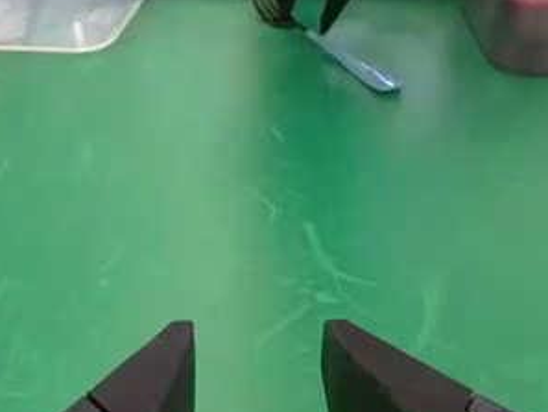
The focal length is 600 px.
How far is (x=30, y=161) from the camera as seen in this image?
32.6 centimetres

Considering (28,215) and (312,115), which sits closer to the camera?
(28,215)

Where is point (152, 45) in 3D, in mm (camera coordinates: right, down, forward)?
(-91, -118, 439)

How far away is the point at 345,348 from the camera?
93mm

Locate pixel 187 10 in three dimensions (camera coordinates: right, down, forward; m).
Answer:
(-0.072, -0.158, 0.490)

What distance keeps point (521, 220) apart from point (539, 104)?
113 mm

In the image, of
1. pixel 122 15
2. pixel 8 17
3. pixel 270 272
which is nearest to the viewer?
pixel 270 272

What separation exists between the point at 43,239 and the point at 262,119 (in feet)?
0.492

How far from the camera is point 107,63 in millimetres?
418

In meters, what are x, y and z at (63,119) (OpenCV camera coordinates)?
(-0.131, -0.054, 0.361)

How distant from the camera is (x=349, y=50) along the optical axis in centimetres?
43.1

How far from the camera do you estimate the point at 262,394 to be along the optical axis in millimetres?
215

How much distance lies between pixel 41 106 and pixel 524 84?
304mm

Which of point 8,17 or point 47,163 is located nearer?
point 47,163

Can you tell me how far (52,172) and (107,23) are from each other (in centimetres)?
16.2

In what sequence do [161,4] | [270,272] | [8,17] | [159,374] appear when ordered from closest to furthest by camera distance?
[159,374] < [270,272] < [8,17] < [161,4]

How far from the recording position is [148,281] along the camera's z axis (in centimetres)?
25.6

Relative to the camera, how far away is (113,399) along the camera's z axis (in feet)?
0.231

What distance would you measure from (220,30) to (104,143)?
16.1 cm

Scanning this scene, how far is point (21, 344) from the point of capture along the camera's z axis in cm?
22.8

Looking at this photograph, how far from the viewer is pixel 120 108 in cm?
37.1

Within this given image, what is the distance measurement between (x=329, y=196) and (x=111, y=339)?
0.430ft

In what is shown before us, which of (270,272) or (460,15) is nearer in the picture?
(270,272)
